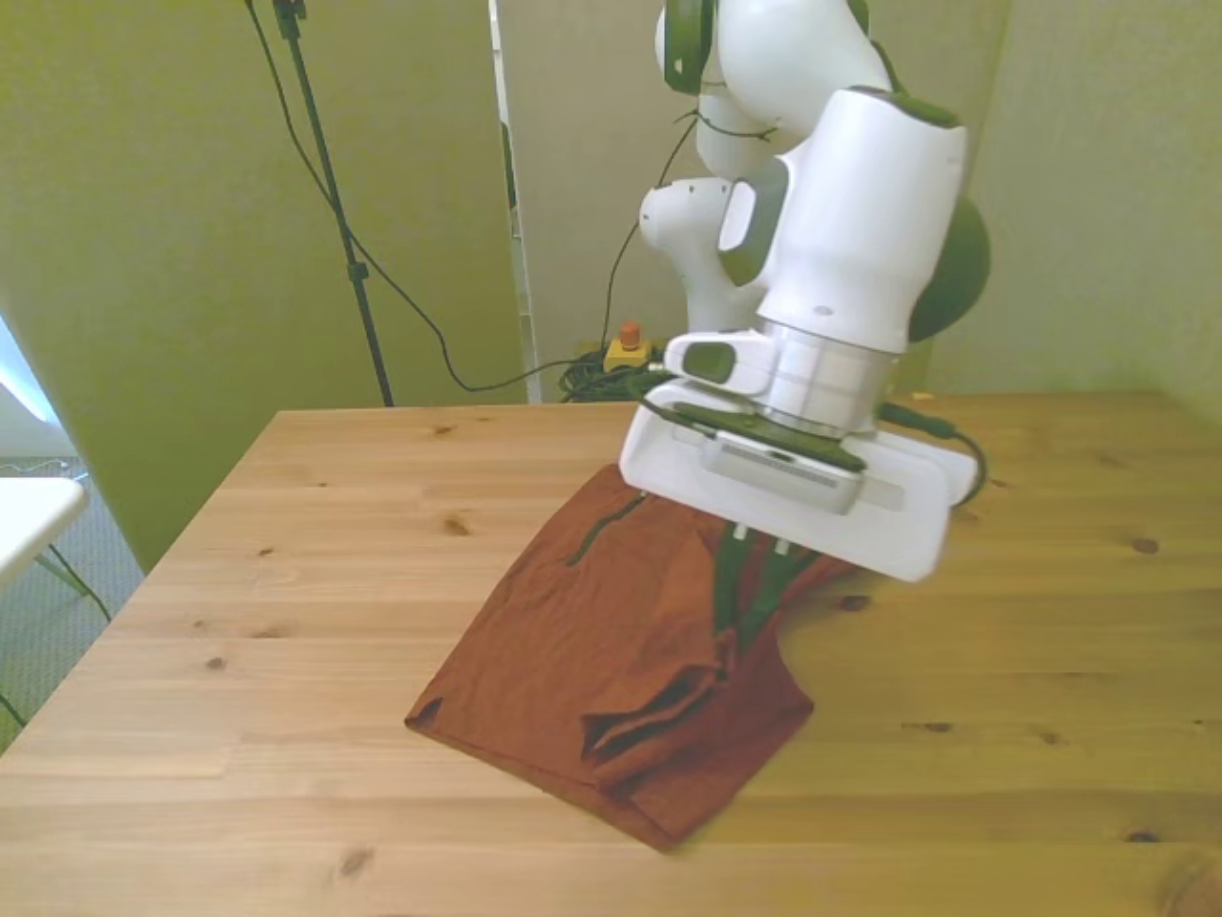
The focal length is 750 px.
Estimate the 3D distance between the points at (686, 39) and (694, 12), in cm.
2.4
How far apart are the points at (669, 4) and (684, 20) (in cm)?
2.7
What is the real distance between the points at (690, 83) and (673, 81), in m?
0.019
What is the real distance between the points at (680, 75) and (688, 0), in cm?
6.8
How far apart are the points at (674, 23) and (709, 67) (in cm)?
5.4
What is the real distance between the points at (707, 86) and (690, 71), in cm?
3.2
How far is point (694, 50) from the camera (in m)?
0.739
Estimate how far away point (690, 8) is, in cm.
72.5
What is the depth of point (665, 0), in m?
0.748
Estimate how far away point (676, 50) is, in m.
0.750
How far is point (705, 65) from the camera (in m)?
0.761
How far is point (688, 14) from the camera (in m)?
0.727
